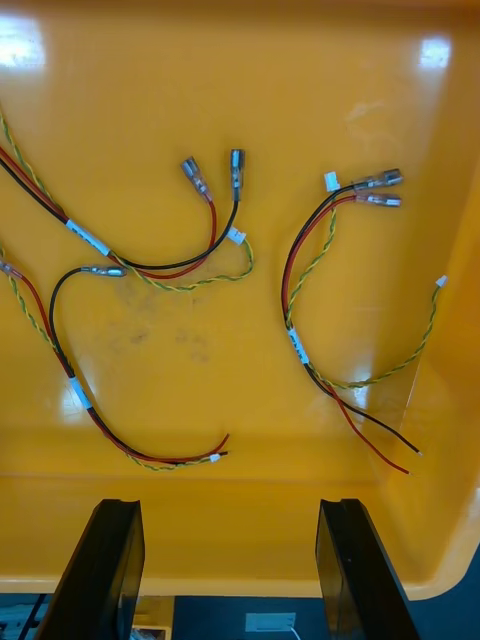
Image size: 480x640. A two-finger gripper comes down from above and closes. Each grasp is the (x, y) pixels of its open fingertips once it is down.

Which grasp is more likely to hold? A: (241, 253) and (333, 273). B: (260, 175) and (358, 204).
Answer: A

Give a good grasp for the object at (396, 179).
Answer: [[264, 249], [314, 268]]

